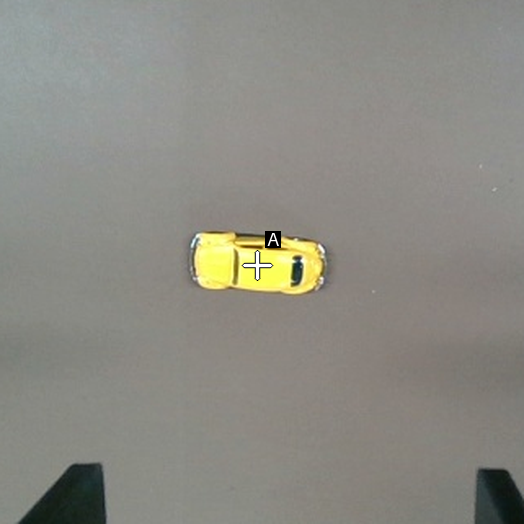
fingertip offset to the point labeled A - 5 cm left, 1 cm up, 35 cm forward
